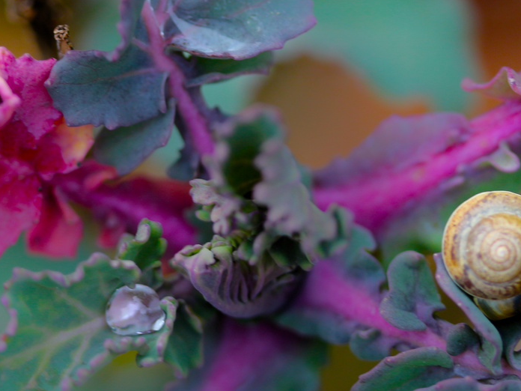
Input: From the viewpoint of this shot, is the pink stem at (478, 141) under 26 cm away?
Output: Yes
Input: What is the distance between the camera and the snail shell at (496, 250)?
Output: 10.6 cm
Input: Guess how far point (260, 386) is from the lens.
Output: 12.9 cm
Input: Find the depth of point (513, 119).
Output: 12.5 cm
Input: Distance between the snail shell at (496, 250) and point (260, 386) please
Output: 4.0 cm
